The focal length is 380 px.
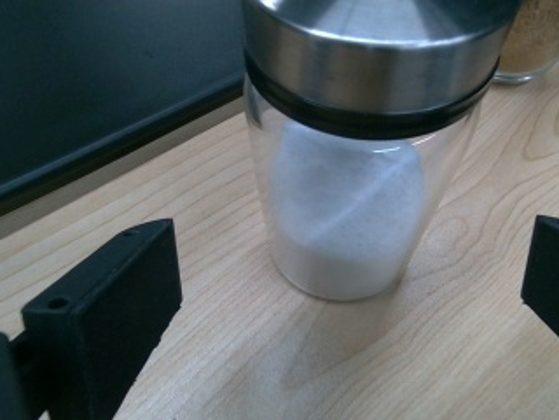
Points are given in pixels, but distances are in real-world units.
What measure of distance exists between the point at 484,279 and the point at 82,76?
17.9 cm

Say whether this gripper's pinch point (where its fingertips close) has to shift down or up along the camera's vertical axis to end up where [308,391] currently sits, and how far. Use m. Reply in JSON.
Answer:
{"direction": "down", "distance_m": 0.040}

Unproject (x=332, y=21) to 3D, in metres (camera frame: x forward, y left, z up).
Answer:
(0.047, -0.007, 0.024)

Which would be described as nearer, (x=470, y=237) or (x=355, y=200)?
(x=355, y=200)

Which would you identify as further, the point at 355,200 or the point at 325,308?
the point at 325,308

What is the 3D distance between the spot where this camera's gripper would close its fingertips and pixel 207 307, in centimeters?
4.6

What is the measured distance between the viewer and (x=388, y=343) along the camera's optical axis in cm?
10.5

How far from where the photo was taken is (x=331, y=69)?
1.94 inches

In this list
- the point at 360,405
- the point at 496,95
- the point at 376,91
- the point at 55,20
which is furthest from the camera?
the point at 55,20

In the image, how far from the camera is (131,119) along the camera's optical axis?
0.509ft

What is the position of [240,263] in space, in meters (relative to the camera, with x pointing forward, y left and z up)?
(0.121, 0.012, -0.017)

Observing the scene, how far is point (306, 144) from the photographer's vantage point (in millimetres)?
62

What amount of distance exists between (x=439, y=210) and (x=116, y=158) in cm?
12.0

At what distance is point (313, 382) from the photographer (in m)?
0.101

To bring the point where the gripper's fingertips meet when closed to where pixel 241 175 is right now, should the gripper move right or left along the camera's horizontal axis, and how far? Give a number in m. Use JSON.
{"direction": "left", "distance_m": 0.033}

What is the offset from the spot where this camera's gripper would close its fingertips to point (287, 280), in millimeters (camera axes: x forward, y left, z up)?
(5, 17, -14)

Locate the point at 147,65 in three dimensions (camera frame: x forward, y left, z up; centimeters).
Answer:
(17.5, 5.9, 6.5)

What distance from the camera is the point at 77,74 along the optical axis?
0.568 ft

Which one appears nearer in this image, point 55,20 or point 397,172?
point 397,172

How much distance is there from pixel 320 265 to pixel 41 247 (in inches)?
3.68

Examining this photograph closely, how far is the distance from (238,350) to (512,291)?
8.4 cm

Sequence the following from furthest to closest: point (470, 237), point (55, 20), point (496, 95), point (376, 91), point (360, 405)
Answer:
point (55, 20) → point (496, 95) → point (470, 237) → point (360, 405) → point (376, 91)

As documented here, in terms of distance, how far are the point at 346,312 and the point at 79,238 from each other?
90 mm

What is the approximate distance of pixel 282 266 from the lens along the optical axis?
0.366ft

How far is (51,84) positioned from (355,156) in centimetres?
16.1

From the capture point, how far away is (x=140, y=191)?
0.139 meters

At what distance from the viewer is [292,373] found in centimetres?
10.2
